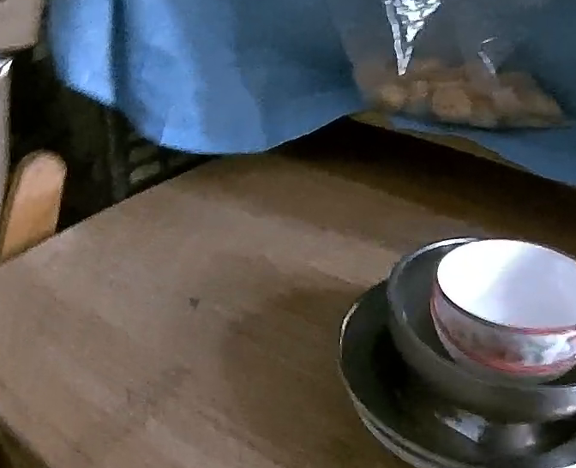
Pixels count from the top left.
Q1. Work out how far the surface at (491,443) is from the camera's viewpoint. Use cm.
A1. 26.3 cm.

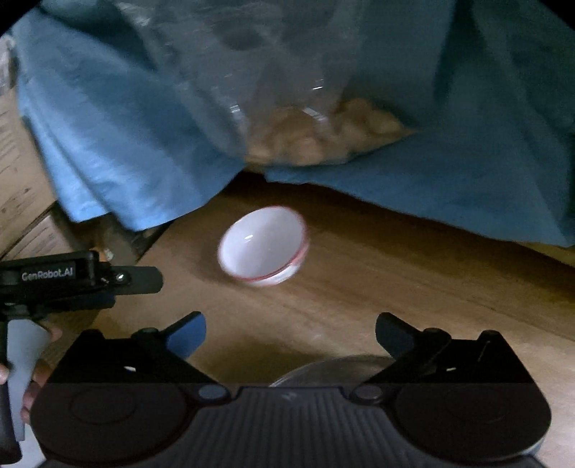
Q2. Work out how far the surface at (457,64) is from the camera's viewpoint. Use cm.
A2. 14.3 cm.

